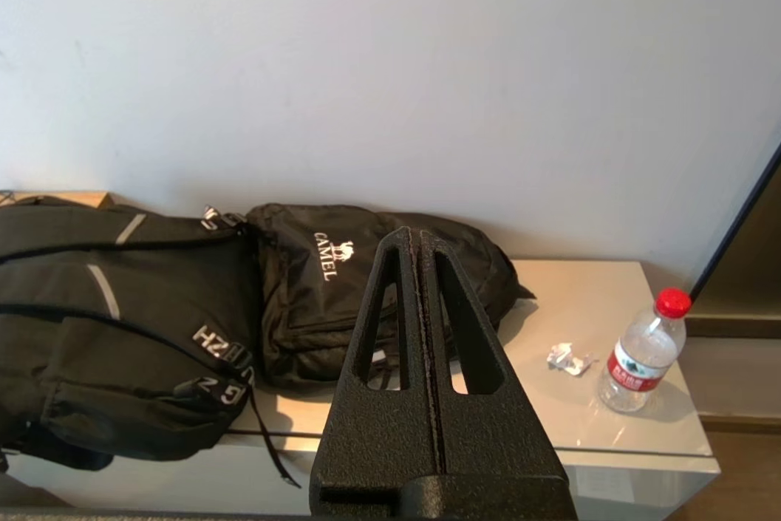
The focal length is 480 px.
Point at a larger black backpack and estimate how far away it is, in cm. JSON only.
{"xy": [80, 307], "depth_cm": 52.9}
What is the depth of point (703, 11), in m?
0.541
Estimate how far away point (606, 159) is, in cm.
69.4
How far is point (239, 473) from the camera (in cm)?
74.5
